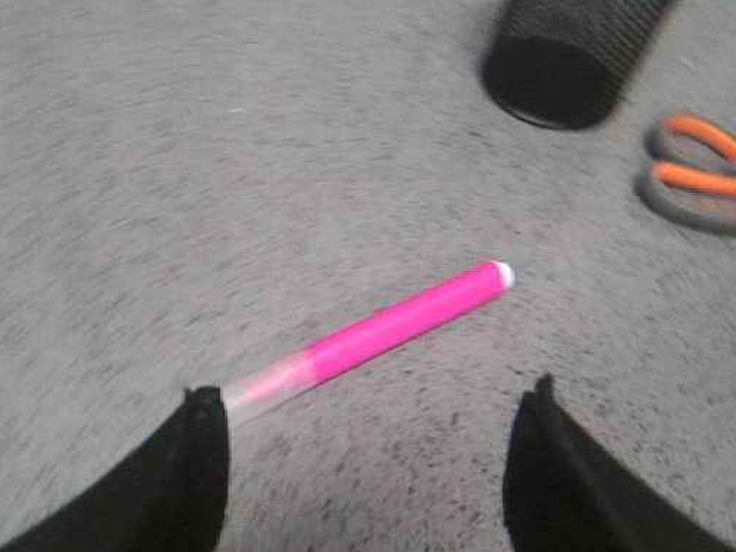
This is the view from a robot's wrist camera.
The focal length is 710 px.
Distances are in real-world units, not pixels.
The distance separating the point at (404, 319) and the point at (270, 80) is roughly 168 millimeters.
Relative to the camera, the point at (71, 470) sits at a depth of 250 millimeters.
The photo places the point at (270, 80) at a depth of 379 millimeters.
